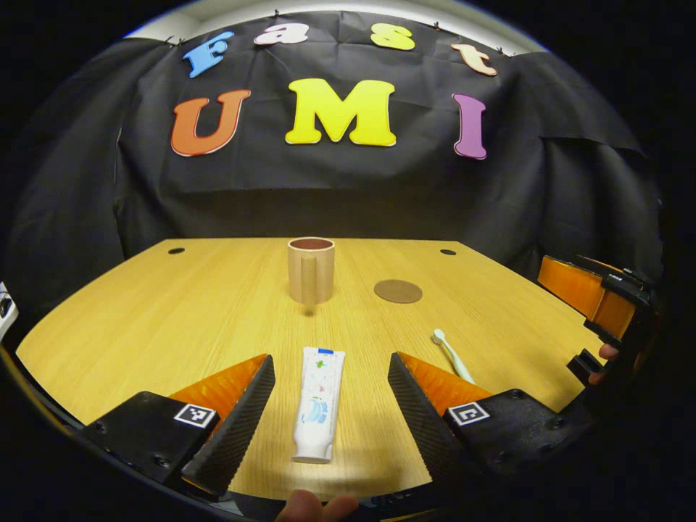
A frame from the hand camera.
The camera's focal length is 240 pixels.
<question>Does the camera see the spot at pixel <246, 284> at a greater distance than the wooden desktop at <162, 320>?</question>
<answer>yes</answer>
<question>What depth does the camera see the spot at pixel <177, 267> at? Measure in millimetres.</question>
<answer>~426 millimetres</answer>
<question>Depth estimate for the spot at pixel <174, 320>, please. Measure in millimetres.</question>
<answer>~252 millimetres</answer>
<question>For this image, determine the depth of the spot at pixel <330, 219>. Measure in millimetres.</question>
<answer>~740 millimetres</answer>
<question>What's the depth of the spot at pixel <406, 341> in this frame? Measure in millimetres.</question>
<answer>~269 millimetres</answer>
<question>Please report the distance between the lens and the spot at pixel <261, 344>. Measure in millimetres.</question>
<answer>~243 millimetres</answer>
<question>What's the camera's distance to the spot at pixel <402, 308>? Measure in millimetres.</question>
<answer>~343 millimetres</answer>
